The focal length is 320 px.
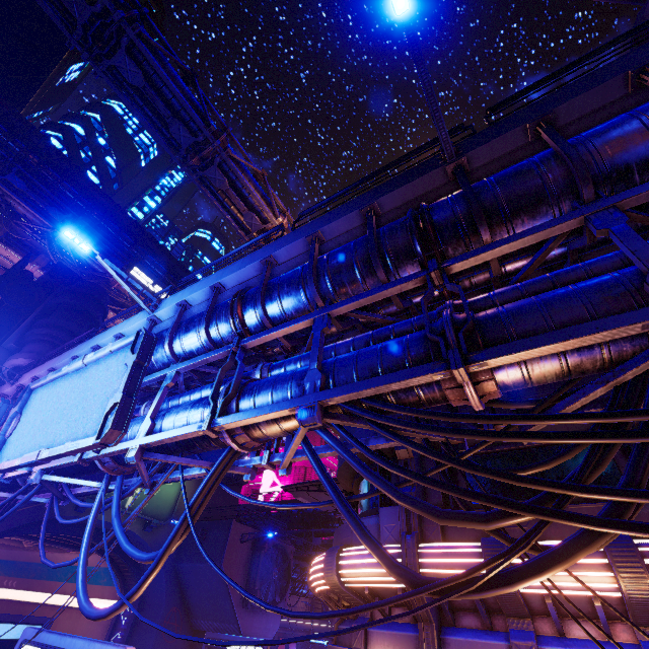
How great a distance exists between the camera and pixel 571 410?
4672 millimetres

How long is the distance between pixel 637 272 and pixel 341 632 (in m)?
6.00

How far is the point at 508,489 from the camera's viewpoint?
742 cm

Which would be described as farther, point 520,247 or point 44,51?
point 44,51

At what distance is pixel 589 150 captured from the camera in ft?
17.1

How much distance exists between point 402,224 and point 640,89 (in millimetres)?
4481

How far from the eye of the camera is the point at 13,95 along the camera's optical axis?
6088 centimetres

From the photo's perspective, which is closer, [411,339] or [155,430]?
[411,339]

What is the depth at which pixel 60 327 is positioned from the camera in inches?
806

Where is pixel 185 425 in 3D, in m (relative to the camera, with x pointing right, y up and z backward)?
(-3.35, -2.42, -7.79)

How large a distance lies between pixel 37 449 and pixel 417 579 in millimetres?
10495

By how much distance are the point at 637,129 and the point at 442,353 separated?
4574 millimetres

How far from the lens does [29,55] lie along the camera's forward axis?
2138 inches

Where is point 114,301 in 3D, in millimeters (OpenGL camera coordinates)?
(-30477, 3305, -47000)

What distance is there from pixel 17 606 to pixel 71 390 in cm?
3529

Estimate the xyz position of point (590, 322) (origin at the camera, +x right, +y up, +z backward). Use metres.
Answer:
(3.23, 0.02, -3.93)

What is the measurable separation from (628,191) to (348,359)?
16.5 ft

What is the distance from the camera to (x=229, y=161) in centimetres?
1539

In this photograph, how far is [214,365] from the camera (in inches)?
385

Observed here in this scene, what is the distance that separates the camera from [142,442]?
7637 millimetres

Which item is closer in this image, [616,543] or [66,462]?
[616,543]

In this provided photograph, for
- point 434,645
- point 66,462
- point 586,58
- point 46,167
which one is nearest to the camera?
point 434,645

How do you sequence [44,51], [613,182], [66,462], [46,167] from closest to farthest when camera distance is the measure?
[613,182] → [66,462] → [46,167] → [44,51]
